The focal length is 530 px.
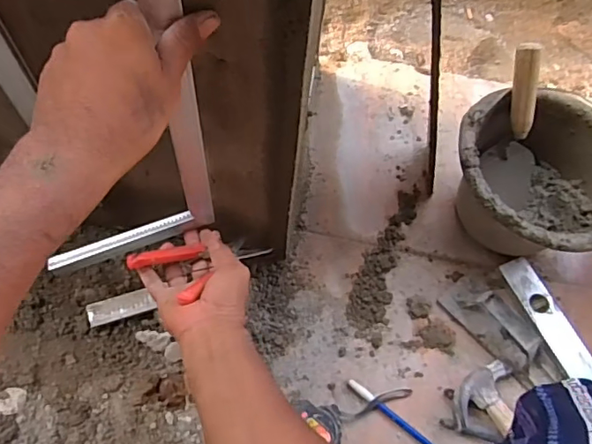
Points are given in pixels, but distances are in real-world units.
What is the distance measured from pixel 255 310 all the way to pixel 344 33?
24.45 inches

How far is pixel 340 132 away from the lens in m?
0.921

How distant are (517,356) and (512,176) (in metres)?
0.276

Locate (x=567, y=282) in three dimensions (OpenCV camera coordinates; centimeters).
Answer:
(41.7, 9.3, 81.9)

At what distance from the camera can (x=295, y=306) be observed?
76.1 cm

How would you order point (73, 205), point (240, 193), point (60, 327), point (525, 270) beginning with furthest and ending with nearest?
point (525, 270)
point (60, 327)
point (240, 193)
point (73, 205)

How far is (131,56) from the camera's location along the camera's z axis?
31.9 cm

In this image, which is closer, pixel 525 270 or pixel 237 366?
pixel 237 366

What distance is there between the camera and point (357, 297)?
774mm

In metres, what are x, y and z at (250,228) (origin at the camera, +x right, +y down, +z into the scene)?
(-0.059, 0.008, 0.671)

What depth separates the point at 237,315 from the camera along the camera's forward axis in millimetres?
541

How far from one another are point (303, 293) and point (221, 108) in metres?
0.367

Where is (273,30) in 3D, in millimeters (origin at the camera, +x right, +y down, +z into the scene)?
(-16, -141, 381)

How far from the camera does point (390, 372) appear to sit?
28.90 inches

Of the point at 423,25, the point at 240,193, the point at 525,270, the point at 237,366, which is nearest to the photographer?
the point at 237,366

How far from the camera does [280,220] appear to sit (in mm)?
666

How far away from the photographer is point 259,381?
47.9cm

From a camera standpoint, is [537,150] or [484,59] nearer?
[537,150]

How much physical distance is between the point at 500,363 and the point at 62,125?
0.639 meters

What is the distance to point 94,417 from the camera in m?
0.636

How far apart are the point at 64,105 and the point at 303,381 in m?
0.517

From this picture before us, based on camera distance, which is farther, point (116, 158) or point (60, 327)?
point (60, 327)

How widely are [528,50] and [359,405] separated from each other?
533 millimetres
